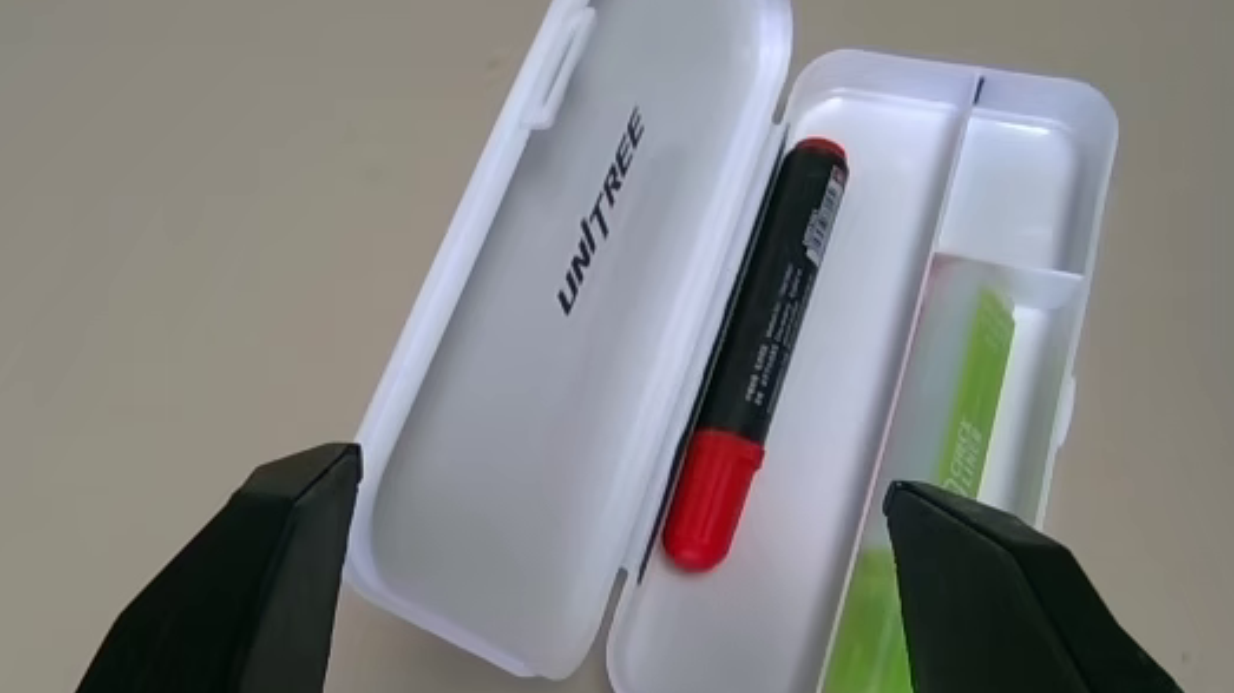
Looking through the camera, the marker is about 0.23 meters away.
